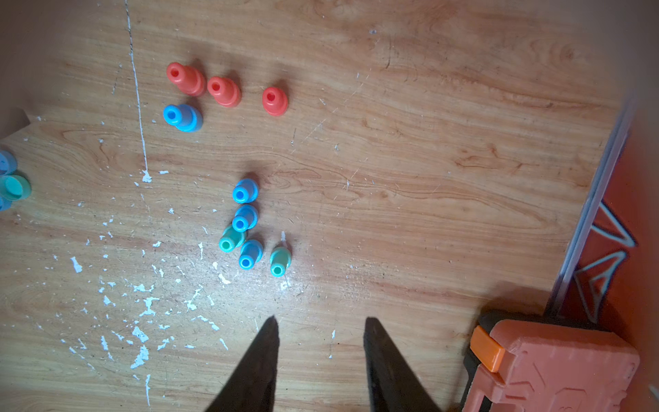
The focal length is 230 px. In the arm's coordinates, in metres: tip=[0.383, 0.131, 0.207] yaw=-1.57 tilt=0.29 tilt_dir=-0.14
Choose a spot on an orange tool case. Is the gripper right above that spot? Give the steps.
Orange tool case: pixel (553, 367)
Spot straight below the gripper: (317, 216)
Offset right in the picture ~ 0.283 m
Offset up in the picture ~ -0.165 m
Picture right, in the arm's axes = (cos(yaw), sin(yaw)) = (cos(-1.57), sin(-1.57)) = (0.001, -1.000)
Picture up, in the arm's axes = (-sin(yaw), cos(yaw)) = (1.000, 0.001)
Move = offset right * picture right + offset up * picture up = 0.283 * (0.001, -1.000) + (-0.165) * (1.000, 0.001) = (-0.165, -0.283) m
New position = tip + move = (0.383, 0.131) + (-0.165, -0.283) = (0.218, -0.152) m
Distance to move = sqrt((-0.165)**2 + (-0.283)**2) = 0.328 m
Lined up (within 0.02 m)? 0.328 >= 0.02, so no
